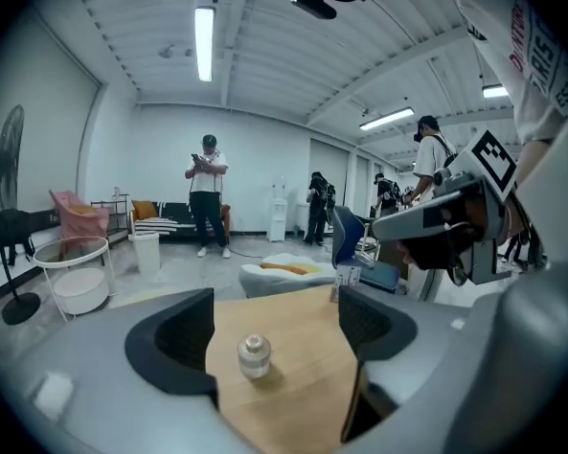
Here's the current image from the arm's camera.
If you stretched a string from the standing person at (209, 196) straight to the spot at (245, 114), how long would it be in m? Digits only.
2.38
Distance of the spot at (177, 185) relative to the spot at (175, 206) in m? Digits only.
0.44
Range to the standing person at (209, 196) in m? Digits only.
1.72
